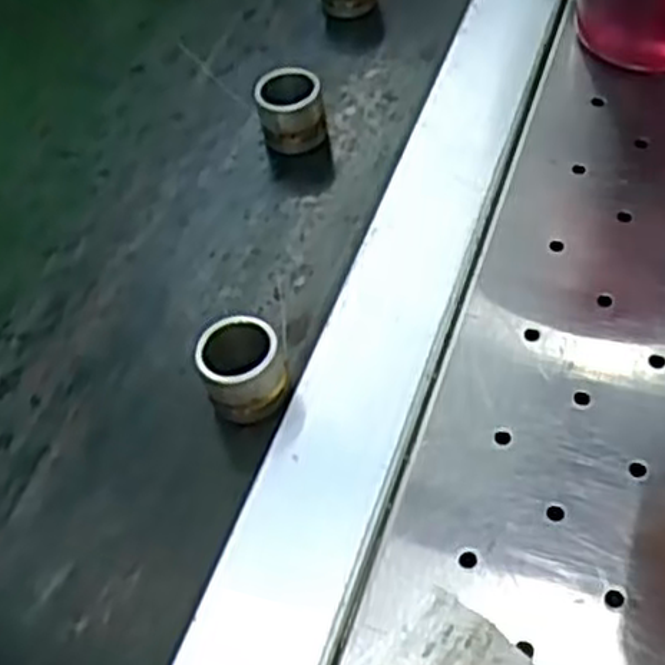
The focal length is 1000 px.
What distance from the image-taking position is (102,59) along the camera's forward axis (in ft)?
1.489

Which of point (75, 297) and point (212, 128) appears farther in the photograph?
point (212, 128)

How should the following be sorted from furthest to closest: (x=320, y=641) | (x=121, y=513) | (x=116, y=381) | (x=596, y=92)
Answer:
(x=596, y=92) > (x=116, y=381) > (x=121, y=513) > (x=320, y=641)

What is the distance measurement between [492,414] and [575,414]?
2.4cm

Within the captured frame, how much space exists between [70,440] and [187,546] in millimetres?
59

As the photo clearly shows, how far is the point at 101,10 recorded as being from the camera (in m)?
0.485

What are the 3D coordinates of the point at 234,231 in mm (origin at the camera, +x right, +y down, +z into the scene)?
(-35, -37, 364)

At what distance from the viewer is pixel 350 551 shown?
0.897 ft

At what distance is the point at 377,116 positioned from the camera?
0.388m

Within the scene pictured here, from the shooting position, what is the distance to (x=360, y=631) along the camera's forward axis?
261 millimetres

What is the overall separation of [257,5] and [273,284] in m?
0.176

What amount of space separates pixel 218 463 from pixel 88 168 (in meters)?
0.153

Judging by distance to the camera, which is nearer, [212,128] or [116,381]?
[116,381]

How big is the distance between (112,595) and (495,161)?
19.3 centimetres

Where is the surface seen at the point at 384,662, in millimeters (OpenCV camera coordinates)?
(13, 80, 249)

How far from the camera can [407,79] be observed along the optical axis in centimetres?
39.9

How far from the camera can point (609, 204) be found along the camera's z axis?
33.9cm

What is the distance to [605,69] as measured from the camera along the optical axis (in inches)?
15.03

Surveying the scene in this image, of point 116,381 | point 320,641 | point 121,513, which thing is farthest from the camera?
point 116,381

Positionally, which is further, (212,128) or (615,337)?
(212,128)

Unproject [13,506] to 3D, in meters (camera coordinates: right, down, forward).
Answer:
(-0.093, 0.051, 0.305)

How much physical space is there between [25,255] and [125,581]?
0.139 metres

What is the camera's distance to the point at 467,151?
36.1cm
